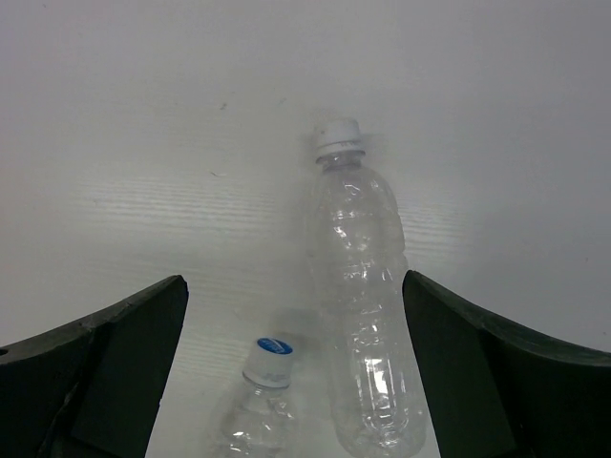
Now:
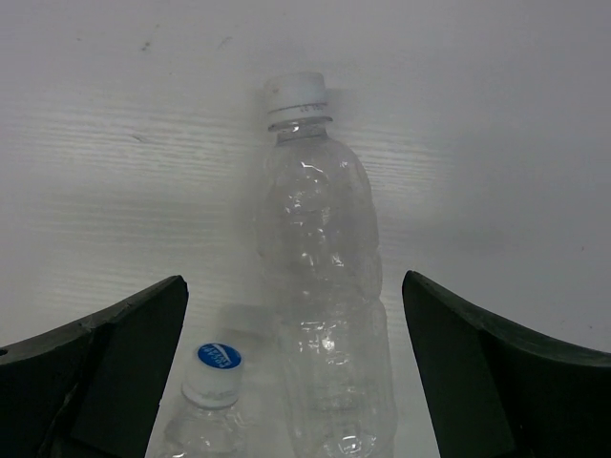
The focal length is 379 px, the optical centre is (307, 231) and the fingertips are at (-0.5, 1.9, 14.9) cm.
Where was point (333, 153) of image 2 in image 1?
[366, 176]
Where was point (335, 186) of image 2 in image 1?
[368, 200]
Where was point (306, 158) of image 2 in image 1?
[345, 180]
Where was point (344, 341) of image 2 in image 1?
[378, 329]
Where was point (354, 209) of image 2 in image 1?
[383, 218]
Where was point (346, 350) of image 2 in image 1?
[380, 338]
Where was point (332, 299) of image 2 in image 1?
[367, 293]
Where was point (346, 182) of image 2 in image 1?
[376, 198]
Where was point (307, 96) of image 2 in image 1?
[346, 135]
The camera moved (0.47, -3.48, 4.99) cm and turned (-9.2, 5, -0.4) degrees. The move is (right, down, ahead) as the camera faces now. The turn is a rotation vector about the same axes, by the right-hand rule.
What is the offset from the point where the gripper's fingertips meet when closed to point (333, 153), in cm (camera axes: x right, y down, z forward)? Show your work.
In image 1: (366, 176)
Lens distortion: small
Corrected for the turn = (366, 176) rotated by (9.2, -5, 0.4) degrees = (335, 113)
Parallax in y = 113 - 153 = -40 px
Pixels from centre = 113 - 231 = -118 px
Depth = (focal length · move down - pixels from centre · move ahead) / parallax = (379 · (-3.48) - (-118) · 4.99) / (-40) = (-1318.92 - (-588.82)) / (-40) = -730.1 / (-40) = 18.3 cm
Right of the camera = (x - centre x) · depth / focal length = (333 - 307) · 18.3 / 379 = 1.3 cm
Down from the camera = (y - centre y) · depth / focal length = (153 - 231) · 18.3 / 379 = -3.8 cm
From the fingertips = (right, down, depth) - fingertips = (1.3, -3.8, 18.3) - (-0.5, 1.9, 14.9) = (1.8, -5.7, 3.4) cm
Would closing now pinch that exact spot? no
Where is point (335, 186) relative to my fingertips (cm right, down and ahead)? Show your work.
In image 1: (368, 200)
Lens distortion: small
Corrected for the turn = (368, 200) rotated by (9.2, -5, 0.4) degrees = (336, 138)
Parallax in y = 138 - 186 = -48 px
Pixels from centre = 138 - 231 = -93 px
Depth = (focal length · move down - pixels from centre · move ahead) / parallax = (379 · (-3.48) - (-93) · 4.99) / (-48) = (-1318.92 - (-464.07)) / (-48) = -854.85 / (-48) = 17.8 cm
Right of the camera = (x - centre x) · depth / focal length = (335 - 307) · 17.8 / 379 = 1.3 cm
Down from the camera = (y - centre y) · depth / focal length = (186 - 231) · 17.8 / 379 = -2.1 cm
From the fingertips = (right, down, depth) - fingertips = (1.3, -2.1, 17.8) - (-0.5, 1.9, 14.9) = (1.8, -4.0, 2.9) cm
Would closing now pinch that exact spot? no
